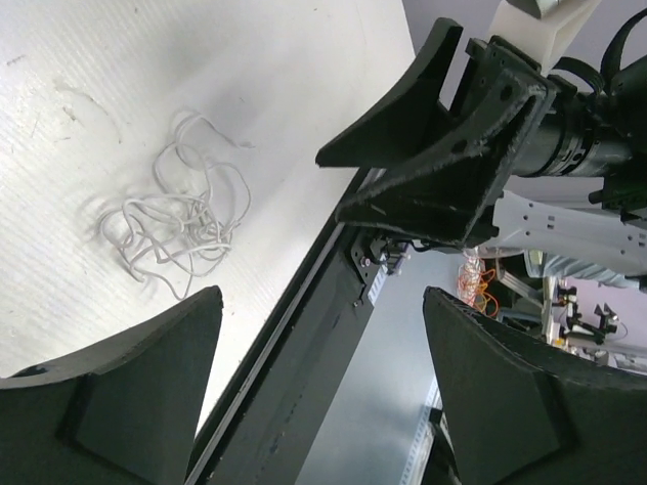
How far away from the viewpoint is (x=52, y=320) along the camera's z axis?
0.759ft

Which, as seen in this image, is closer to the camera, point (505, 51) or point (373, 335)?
point (505, 51)

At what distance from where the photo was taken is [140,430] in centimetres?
8.4

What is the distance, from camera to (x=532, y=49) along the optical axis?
0.218 metres

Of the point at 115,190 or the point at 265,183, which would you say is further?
the point at 265,183

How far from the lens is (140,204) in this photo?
273mm

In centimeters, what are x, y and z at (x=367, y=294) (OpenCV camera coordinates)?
(5.9, 7.0, 54.4)

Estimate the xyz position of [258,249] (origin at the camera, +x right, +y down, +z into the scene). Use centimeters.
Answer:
(-6.0, 0.6, 37.2)

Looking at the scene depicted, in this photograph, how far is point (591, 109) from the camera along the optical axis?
23.6cm

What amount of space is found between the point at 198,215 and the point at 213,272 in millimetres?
50

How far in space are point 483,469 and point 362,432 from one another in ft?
1.706

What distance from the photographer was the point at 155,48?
0.274 m

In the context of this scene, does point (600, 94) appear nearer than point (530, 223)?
Yes

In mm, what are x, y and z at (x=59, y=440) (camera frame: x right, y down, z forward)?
(-40, 30, 60)

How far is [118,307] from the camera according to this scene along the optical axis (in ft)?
0.867

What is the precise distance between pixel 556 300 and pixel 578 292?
1.194 feet

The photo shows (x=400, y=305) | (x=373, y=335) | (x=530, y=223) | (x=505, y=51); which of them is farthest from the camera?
(x=400, y=305)

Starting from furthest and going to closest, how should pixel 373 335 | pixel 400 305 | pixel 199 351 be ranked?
pixel 400 305, pixel 373 335, pixel 199 351

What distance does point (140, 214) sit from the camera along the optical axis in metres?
0.274

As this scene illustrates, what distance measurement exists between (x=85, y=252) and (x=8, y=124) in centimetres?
7.9

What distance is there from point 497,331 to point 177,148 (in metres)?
0.263

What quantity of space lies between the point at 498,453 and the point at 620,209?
0.880 feet

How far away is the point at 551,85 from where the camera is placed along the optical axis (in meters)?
0.193
